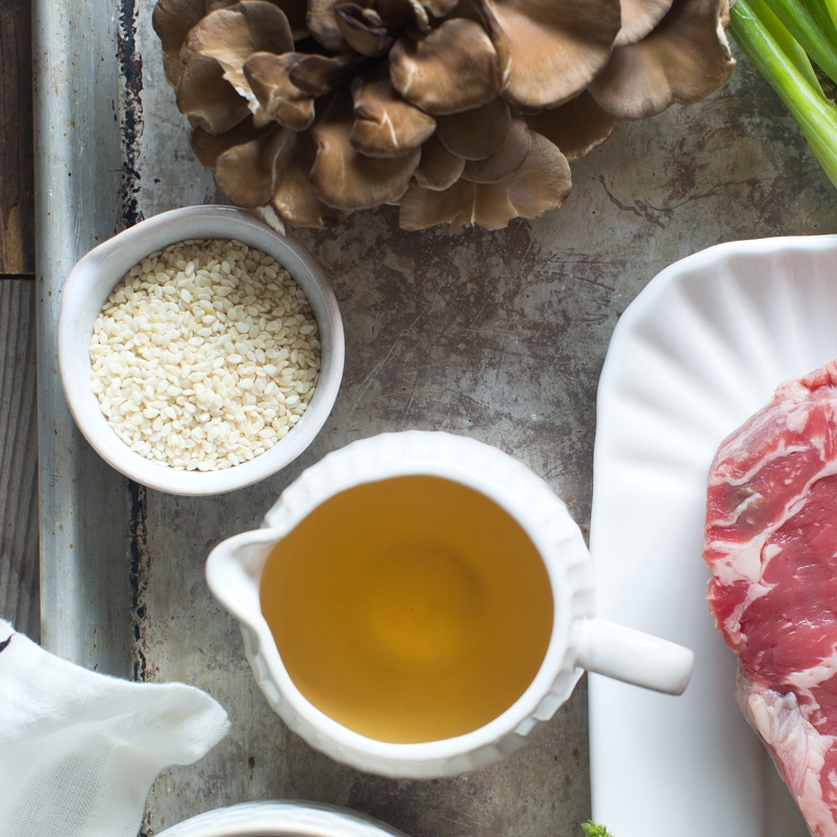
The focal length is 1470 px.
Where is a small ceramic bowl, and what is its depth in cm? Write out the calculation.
Pixel: (115, 271)
Edge pixels: (100, 245), (296, 457)
Size in the image = √((296 − 100)² + (457 − 245)²) = 289 px
True size ≈ 7.2 cm
Depth = focal length × true size / size in the image = 1470 × 7.2 / 289 = 36.6 cm
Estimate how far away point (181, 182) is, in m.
0.397
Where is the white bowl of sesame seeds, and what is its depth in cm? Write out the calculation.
Pixel: (198, 351)
Edge pixels: (176, 213), (224, 489)
Size in the image = √((224 − 176)² + (489 − 213)²) = 280 px
True size ≈ 7.1 cm
Depth = focal length × true size / size in the image = 1470 × 7.1 / 280 = 37.3 cm
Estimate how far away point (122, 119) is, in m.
0.398
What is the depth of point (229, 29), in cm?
33.9
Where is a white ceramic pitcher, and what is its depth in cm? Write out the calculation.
Pixel: (560, 567)
Edge pixels: (211, 552), (691, 659)
Size in the image = √((691 − 211)² + (659 − 552)²) = 492 px
True size ≈ 11.8 cm
Depth = focal length × true size / size in the image = 1470 × 11.8 / 492 = 35.3 cm
